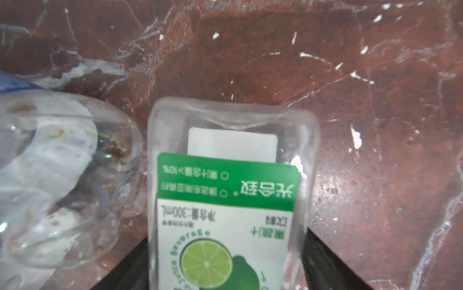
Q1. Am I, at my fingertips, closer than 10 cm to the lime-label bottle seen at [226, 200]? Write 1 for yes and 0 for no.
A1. 1

